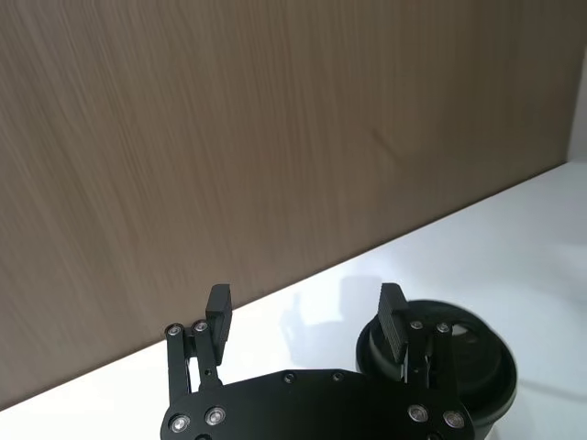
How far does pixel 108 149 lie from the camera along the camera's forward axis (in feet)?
1.050

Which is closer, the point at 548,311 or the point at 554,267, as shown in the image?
the point at 548,311

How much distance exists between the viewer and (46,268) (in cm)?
32.8

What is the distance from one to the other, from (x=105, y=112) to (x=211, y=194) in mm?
123

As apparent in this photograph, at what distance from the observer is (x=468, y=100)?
1.674 ft

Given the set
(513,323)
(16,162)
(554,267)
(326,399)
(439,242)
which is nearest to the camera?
(326,399)

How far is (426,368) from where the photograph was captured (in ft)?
0.467

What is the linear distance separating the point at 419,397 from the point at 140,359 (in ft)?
1.138

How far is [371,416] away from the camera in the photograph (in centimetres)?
11.4

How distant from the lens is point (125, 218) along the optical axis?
346 mm

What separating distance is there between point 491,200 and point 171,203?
506 mm

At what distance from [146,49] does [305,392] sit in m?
0.306

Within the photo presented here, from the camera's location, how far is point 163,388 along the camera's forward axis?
0.345 metres

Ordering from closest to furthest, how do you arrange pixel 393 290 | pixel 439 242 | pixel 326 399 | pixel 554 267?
pixel 326 399 < pixel 393 290 < pixel 554 267 < pixel 439 242

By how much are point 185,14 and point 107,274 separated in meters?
0.254

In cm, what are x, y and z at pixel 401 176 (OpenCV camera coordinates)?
(15.0, -6.3, 50.0)

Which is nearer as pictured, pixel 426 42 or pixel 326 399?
pixel 326 399

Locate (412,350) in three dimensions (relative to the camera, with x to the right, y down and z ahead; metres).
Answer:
(0.049, 0.053, 0.147)

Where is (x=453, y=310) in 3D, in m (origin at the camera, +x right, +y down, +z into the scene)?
(0.103, 0.057, 0.230)

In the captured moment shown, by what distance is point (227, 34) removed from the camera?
33.4cm

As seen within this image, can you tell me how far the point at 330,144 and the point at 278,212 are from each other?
0.101m

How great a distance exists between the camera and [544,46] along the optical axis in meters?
0.548
